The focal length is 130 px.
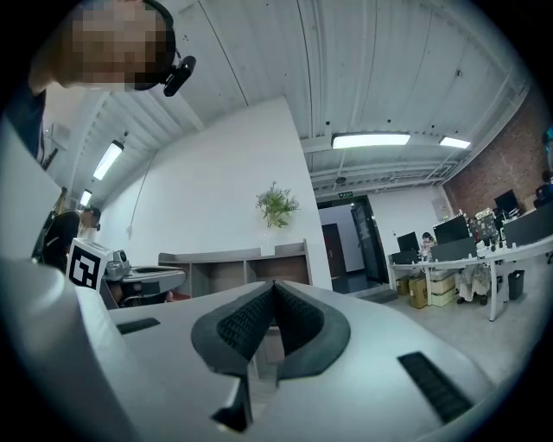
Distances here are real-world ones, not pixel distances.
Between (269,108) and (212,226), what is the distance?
1282 mm

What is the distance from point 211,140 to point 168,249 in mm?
1088

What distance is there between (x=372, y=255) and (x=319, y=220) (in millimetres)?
3486

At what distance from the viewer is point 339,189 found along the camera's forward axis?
3.008 meters

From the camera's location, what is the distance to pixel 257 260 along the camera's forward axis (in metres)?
0.564

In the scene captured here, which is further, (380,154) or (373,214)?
(373,214)

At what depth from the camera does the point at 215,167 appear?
3.140 feet

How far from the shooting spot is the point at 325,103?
4.137 ft

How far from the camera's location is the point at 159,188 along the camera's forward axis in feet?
3.623

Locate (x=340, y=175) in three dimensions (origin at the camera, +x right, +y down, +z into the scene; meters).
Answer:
(1.240, -0.836, 2.383)

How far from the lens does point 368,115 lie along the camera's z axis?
133.8cm

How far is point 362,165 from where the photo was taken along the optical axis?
2301 millimetres

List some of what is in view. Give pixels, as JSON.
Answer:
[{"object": "shelf", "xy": [238, 264]}]

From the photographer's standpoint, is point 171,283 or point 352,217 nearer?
point 171,283

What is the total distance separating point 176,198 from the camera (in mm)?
961

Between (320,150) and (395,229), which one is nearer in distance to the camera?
(320,150)

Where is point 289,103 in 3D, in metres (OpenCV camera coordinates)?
(0.139, -1.390, 1.278)

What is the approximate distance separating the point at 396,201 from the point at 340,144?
304.3cm
